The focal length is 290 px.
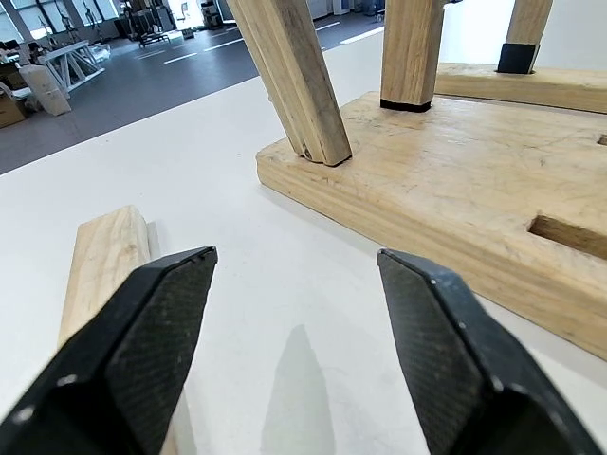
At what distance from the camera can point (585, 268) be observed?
0.324 ft

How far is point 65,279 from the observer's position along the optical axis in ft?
0.596

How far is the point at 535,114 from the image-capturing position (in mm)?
183

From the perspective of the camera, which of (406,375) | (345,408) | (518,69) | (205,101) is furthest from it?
(205,101)

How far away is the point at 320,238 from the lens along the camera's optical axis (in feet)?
0.555

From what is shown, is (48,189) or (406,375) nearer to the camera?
(406,375)

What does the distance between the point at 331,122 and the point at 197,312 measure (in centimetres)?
12.6

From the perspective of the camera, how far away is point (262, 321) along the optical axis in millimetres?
134

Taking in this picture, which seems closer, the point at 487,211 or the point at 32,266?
the point at 487,211

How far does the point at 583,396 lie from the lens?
94mm

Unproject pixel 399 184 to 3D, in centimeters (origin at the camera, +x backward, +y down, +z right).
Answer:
(-15.3, -3.1, 5.2)

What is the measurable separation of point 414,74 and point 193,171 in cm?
19.6

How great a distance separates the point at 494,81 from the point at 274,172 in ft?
0.778

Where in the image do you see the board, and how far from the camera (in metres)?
[455,181], 0.147 metres

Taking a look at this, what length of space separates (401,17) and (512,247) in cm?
17.8

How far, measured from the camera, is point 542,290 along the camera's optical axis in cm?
10.4

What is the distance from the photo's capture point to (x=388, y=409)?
0.100 metres

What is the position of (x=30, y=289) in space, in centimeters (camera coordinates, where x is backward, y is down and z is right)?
(-17.9, 3.0, -17.0)
